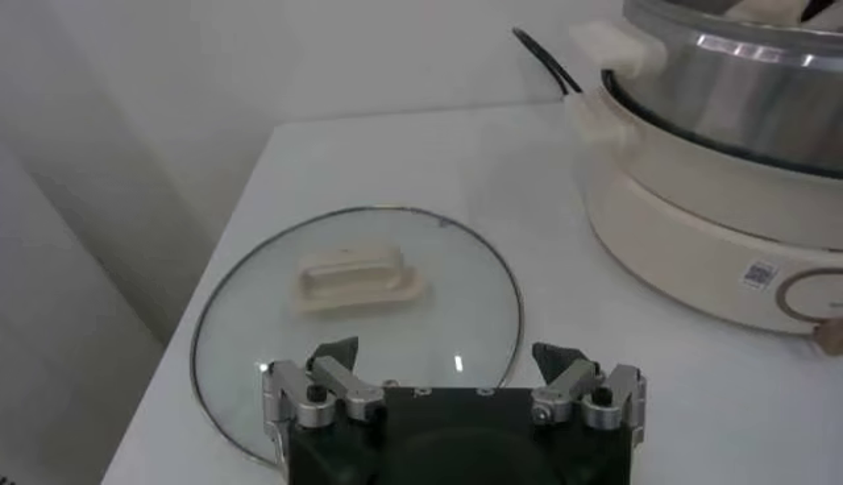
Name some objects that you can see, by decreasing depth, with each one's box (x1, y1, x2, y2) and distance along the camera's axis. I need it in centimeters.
1. glass pot lid: [191, 207, 523, 463], 38.6 cm
2. cream electric cooker: [568, 0, 843, 352], 29.8 cm

